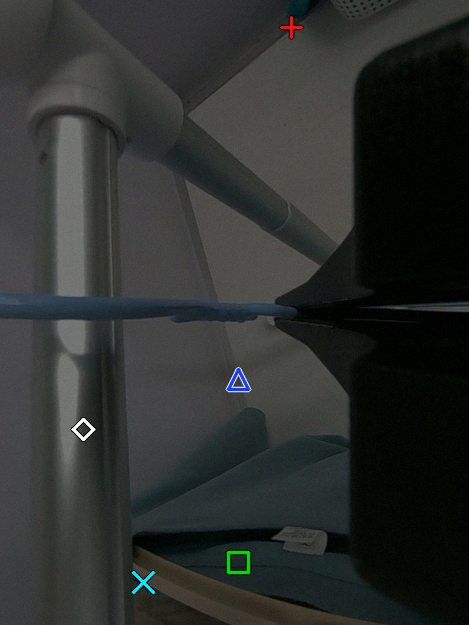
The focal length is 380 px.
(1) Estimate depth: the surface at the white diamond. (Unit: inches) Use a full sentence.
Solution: The camera's distance to the surface at the white diamond comes out to 3.0 in.
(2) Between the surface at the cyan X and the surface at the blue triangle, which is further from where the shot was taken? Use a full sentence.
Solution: Of the surface at the blue triangle and the surface at the cyan X, the more remote from the camera is the surface at the blue triangle.
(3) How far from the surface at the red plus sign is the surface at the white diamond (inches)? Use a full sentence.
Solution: A string stretched from the surface at the white diamond to the surface at the red plus sign would measure 33.7 in.
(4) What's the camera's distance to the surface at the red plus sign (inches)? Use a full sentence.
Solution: From the lens, the surface at the red plus sign is about 28.1 in away.
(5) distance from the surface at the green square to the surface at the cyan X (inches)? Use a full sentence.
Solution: As the crow flies, the surface at the green square to the surface at the cyan X is 2.2 in.
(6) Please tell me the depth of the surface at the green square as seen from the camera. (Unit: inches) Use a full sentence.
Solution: In this image, the depth of the surface at the green square is roughly 8.4 in.
